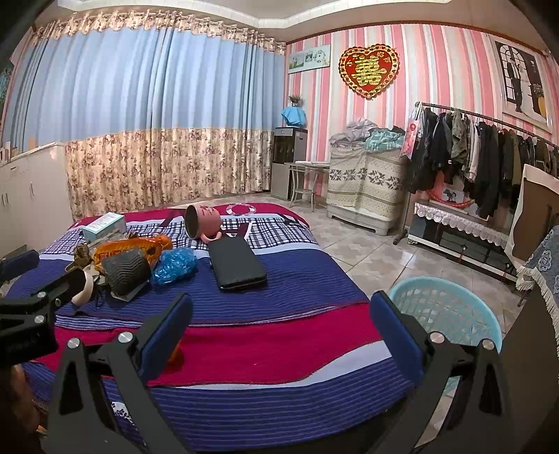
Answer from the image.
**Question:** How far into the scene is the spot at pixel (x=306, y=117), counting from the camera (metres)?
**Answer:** 2.759 metres.

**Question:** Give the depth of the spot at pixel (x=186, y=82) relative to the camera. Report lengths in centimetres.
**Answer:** Close to 193.8 centimetres.

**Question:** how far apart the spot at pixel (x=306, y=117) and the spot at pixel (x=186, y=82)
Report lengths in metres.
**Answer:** Roughly 1.708 metres.

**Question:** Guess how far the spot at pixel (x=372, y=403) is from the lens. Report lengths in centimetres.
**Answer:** Depth: 15.0 centimetres.

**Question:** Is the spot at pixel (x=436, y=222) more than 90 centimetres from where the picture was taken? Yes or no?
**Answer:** Yes

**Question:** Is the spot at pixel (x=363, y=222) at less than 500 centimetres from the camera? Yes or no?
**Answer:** Yes

